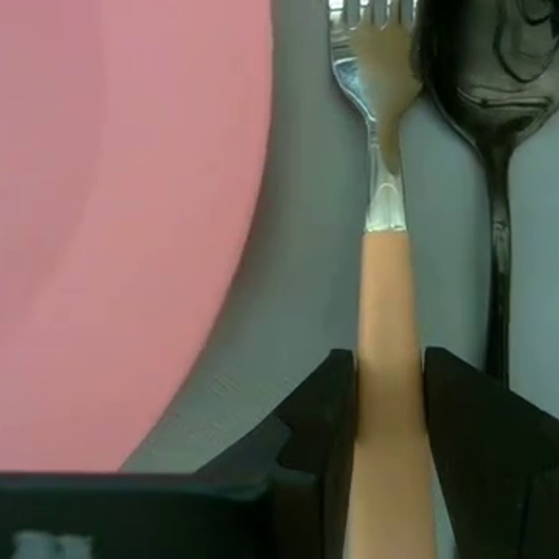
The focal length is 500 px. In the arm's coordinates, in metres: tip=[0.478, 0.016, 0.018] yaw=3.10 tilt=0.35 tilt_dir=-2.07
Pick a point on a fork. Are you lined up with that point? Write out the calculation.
Fork: pixel (390, 513)
Where the gripper would land: (381, 372)
Error right in the image ≈ -0.002 m
Error up in the image ≈ -0.024 m
Image right, in the arm's axes = (cos(yaw), sin(yaw)) = (cos(3.10), sin(3.10)) = (-0.999, 0.042)
Image up, in the arm's axes = (-sin(yaw), cos(yaw)) = (-0.042, -0.999)
Move = error right · image right + error up · image up = -0.002 · (-0.999, 0.042) + (-0.024) · (-0.042, -0.999) = (0.003, 0.024) m
Target = tip + move = (0.478, 0.016) + (0.003, 0.024) = (0.481, 0.040) m
Length of the move = √(0.003² + 0.024²) = 0.024 m
Lined up (within 0.02 m)? 0.024 ≥ 0.02, so no
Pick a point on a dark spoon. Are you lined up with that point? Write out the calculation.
Dark spoon: pixel (502, 47)
Where the gripper would land: (381, 372)
Error right in the image ≈ 0.029 m
Error up in the image ≈ 0.072 m
Image right, in the arm's axes = (cos(yaw), sin(yaw)) = (cos(3.10), sin(3.10)) = (-0.999, 0.042)
Image up, in the arm's axes = (-sin(yaw), cos(yaw)) = (-0.042, -0.999)
Move = error right · image right + error up · image up = 0.029 · (-0.999, 0.042) + 0.072 · (-0.042, -0.999) = (-0.032, -0.071) m
Target = tip + move = (0.478, 0.016) + (-0.032, -0.071) = (0.446, -0.055) m
Length of the move = √((-0.032)² + (-0.071)²) = 0.078 m
Lined up (within 0.02 m)? 0.078 ≥ 0.02, so no
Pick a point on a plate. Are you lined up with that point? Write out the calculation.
Plate: pixel (53, 123)
Where the gripper would land: (381, 372)
Error right in the image ≈ -0.071 m
Error up in the image ≈ 0.055 m
Image right, in the arm's axes = (cos(yaw), sin(yaw)) = (cos(3.10), sin(3.10)) = (-0.999, 0.042)
Image up, in the arm's axes = (-sin(yaw), cos(yaw)) = (-0.042, -0.999)
Move = error right · image right + error up · image up = -0.071 · (-0.999, 0.042) + 0.055 · (-0.042, -0.999) = (0.069, -0.058) m
Target = tip + move = (0.478, 0.016) + (0.069, -0.058) = (0.547, -0.042) m
Length of the move = √(0.069² + (-0.058)²) = 0.090 m
Lined up (within 0.02 m)? 0.090 ≥ 0.02, so no
